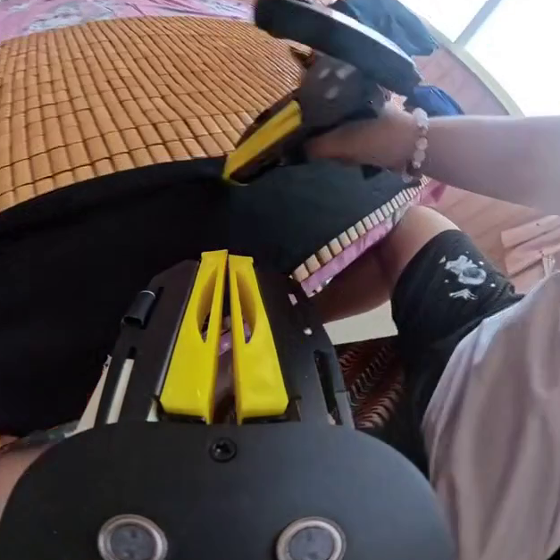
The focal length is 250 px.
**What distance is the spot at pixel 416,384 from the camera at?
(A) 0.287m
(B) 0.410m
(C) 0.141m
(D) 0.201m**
A

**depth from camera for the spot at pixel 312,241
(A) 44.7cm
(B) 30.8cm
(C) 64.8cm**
B

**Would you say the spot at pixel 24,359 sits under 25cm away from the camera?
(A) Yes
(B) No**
A

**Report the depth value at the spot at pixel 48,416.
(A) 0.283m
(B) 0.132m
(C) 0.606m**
B

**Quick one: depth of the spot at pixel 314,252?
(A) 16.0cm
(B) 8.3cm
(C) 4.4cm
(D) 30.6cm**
D

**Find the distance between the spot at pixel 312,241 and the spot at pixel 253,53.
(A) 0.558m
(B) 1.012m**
A

